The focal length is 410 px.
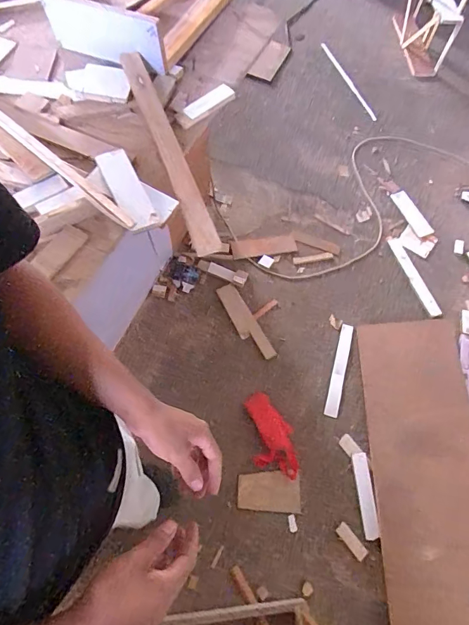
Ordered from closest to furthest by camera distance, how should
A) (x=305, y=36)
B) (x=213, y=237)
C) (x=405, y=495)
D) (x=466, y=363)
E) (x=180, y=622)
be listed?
(x=213, y=237) → (x=180, y=622) → (x=405, y=495) → (x=466, y=363) → (x=305, y=36)

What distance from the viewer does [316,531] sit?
1.28m

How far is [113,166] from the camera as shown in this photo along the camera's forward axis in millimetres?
812

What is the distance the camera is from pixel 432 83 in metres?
2.15

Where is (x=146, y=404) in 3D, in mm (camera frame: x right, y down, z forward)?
(-109, 114, 517)

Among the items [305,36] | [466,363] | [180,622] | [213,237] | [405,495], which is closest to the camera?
[213,237]

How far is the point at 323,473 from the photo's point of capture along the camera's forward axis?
1.36 m

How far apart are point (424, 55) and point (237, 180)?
5.031ft

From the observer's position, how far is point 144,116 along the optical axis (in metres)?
0.88

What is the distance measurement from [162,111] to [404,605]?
141.5cm

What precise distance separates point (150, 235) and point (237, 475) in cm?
85.4

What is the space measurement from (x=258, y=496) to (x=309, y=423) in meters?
0.29

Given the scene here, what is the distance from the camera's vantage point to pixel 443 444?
4.298ft

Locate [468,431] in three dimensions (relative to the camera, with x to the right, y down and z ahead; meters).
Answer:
(0.739, 0.374, 1.291)

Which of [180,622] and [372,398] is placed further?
[372,398]

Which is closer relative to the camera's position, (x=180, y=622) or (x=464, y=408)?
(x=180, y=622)

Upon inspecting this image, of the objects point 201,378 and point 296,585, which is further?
point 201,378

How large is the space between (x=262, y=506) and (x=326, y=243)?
104.4 cm

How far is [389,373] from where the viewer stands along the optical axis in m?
1.45

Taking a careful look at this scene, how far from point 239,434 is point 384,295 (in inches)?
30.55

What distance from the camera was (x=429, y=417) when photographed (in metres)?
1.35

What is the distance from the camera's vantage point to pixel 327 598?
1195 millimetres

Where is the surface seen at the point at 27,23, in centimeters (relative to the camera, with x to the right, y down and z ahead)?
(-50.0, -70.0, 96.7)
